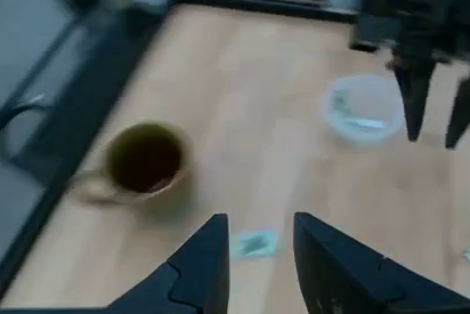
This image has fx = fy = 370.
Q1. How far must the arm move sideways so the gripper is aligned with the brown mug? In mm, please. Count right as positive.
A1. -114

